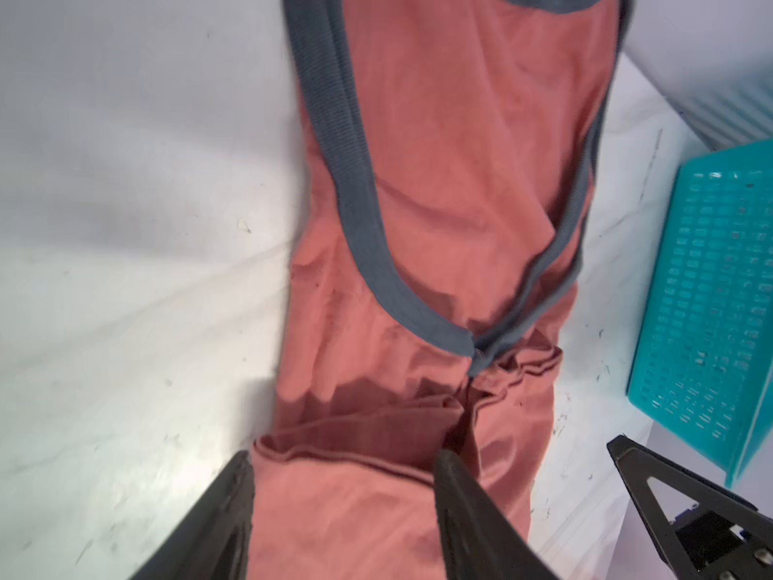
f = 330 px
> Tell the distance of the fingers tips to the teal basket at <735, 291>. Use mm.
about 418 millimetres
> How far from the camera would you say the marble at <100, 208> is? Use mm.
about 115 millimetres
> Estimate how far the red cloth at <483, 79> sits to the left or right of the gripper tips. Use mm.
68 millimetres to the right
> How far ahead of the fingertips, in the direction they point, is the red cloth? Use mm.
about 132 millimetres
> With depth held fixed, what translation aligns the gripper with the marble at <100, 208>? Use mm.
89 millimetres to the left and 59 millimetres up
